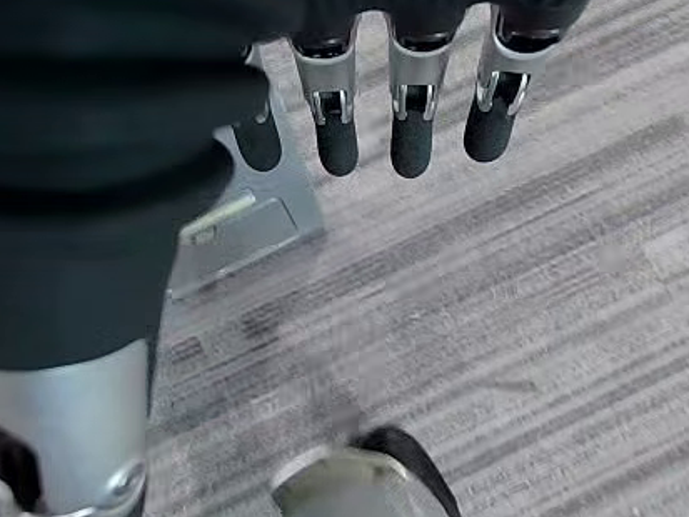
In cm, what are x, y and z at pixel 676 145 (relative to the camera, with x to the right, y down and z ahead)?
(32.9, -11.1, 52.0)

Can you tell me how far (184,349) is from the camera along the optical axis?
49.6 cm

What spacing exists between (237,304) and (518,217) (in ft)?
0.938

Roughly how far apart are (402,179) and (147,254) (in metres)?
0.486

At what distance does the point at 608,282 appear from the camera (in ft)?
1.600

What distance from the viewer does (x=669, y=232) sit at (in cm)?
49.6

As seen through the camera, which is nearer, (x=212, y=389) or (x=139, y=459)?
(x=139, y=459)

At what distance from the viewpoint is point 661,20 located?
0.562 metres

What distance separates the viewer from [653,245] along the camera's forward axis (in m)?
0.494

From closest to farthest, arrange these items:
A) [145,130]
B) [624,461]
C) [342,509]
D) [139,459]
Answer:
[145,130] < [139,459] < [342,509] < [624,461]

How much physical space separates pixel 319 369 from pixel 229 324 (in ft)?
0.319

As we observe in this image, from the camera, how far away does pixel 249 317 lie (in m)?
0.501

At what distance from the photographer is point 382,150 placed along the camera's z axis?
1.790 ft

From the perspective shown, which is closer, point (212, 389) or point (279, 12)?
point (279, 12)

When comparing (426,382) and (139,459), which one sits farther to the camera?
(426,382)

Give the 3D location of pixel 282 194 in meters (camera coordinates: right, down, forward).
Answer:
(-0.049, -0.051, 0.421)

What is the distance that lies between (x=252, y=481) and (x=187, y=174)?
0.448 meters

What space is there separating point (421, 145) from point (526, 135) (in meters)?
0.399

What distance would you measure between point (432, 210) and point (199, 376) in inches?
10.86

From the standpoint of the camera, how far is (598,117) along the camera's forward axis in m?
0.537

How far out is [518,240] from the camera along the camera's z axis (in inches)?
19.95

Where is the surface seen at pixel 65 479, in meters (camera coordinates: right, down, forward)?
(-0.039, 0.031, 0.073)

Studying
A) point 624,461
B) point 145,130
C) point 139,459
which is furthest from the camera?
point 624,461
